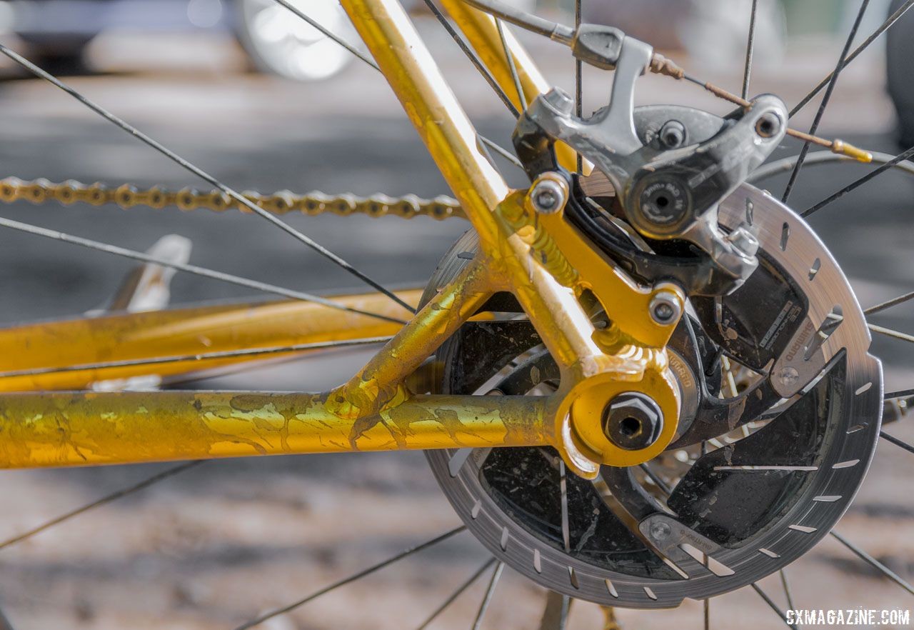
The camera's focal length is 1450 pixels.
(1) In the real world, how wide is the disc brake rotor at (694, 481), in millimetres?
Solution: approximately 159mm
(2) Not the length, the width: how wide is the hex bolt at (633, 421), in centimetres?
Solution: approximately 2.0cm
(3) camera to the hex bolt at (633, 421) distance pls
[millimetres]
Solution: approximately 477mm
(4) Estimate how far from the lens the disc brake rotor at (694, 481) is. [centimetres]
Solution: approximately 51.3cm
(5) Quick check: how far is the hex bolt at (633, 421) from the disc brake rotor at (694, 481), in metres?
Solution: approximately 0.051m
